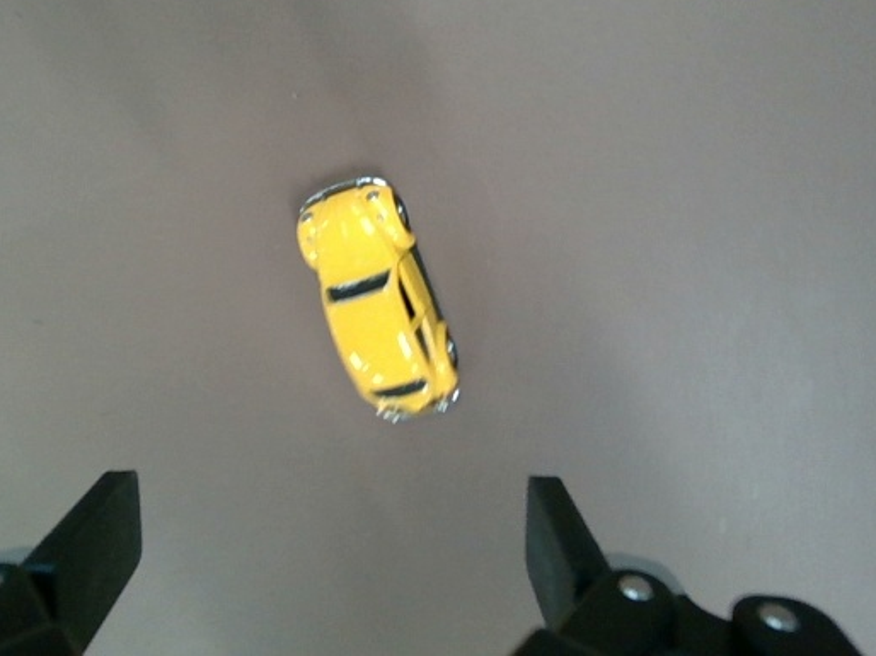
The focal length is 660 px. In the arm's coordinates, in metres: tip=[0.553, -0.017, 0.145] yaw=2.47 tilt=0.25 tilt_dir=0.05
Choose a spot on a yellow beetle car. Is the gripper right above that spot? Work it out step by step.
Yellow beetle car: pixel (387, 324)
Going straight down, the gripper lands at: (405, 317)
Error right in the image ≈ -0.007 m
Error up in the image ≈ -0.003 m
Image right, in the arm's axes = (cos(yaw), sin(yaw)) = (cos(2.47), sin(2.47)) = (-0.783, 0.622)
Image up, in the arm's axes = (-sin(yaw), cos(yaw)) = (-0.622, -0.783)
Move = error right × image right + error up × image up = -0.007 × (-0.783, 0.622) + (-0.003) × (-0.622, -0.783) = (0.007, -0.002) m
New position = tip + move = (0.553, -0.017) + (0.007, -0.002) = (0.560, -0.019) m
Length of the move = √(0.007² + (-0.002)²) = 0.007 m
Lined up (within 0.02 m)? 0.007 < 0.02, so yes
